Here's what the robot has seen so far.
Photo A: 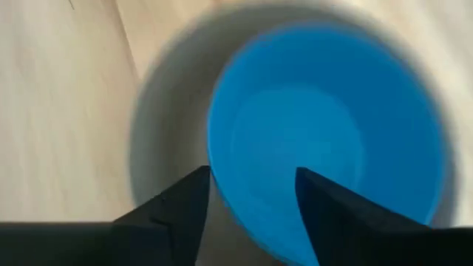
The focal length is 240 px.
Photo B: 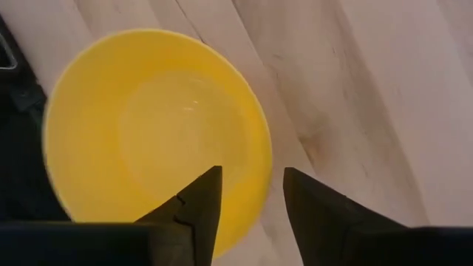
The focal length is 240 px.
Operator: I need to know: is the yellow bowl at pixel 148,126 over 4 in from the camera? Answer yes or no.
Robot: yes
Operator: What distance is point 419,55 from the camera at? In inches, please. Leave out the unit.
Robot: 5.1
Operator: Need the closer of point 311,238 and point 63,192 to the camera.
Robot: point 311,238
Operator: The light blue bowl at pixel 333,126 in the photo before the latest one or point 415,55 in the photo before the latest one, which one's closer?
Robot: light blue bowl at pixel 333,126 in the photo before the latest one
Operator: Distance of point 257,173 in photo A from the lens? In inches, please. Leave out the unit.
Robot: 5.1
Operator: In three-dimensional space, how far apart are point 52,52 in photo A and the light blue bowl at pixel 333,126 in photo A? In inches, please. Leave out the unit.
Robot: 7.9
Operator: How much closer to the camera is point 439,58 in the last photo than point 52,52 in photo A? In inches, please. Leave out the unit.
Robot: 1.8
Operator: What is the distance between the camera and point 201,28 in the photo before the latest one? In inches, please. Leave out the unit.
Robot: 7.5
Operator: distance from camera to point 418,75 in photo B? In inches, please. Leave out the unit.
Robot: 5.1
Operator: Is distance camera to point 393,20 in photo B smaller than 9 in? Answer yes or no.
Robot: yes
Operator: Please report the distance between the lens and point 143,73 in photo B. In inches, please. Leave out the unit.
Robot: 4.9
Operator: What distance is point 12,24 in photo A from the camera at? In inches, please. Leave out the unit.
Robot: 6.9
